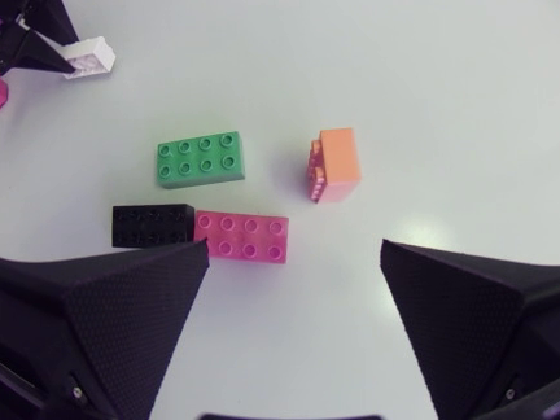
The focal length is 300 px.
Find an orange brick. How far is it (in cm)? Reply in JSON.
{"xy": [337, 165], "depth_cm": 15.6}
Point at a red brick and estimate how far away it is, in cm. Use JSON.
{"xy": [241, 235], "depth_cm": 18.7}
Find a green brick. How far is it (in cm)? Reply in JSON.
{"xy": [202, 160], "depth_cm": 20.0}
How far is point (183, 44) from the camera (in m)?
0.251
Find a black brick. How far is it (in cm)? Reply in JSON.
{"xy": [152, 224], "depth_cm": 18.7}
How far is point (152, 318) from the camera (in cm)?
6.9
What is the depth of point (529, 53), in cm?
26.9
